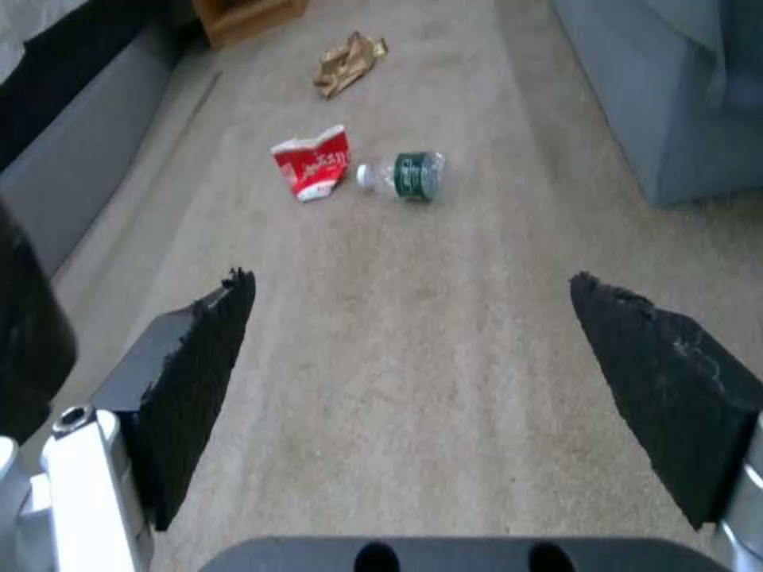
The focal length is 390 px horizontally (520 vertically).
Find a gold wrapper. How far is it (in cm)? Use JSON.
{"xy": [348, 62], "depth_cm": 101.1}
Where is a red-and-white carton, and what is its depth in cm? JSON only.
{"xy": [311, 162], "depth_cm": 77.3}
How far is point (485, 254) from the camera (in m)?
0.569
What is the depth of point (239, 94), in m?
1.238
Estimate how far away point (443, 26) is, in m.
1.052
